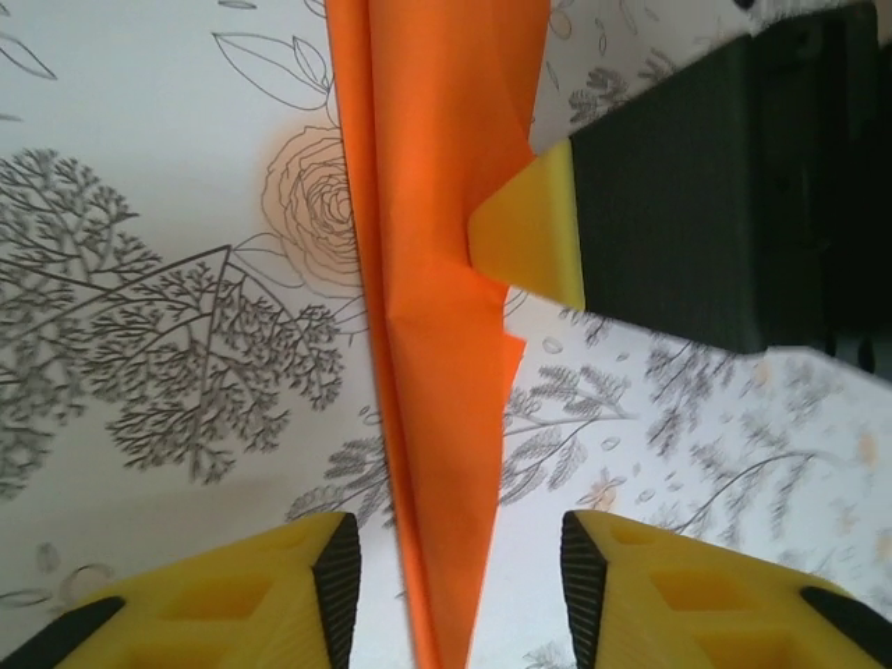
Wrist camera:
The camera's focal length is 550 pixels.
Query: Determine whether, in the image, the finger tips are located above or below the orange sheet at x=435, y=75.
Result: Below.
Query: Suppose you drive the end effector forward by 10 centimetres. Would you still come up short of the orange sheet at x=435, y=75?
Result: No.
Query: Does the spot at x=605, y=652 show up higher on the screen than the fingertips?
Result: No.
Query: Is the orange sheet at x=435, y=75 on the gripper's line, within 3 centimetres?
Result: No.
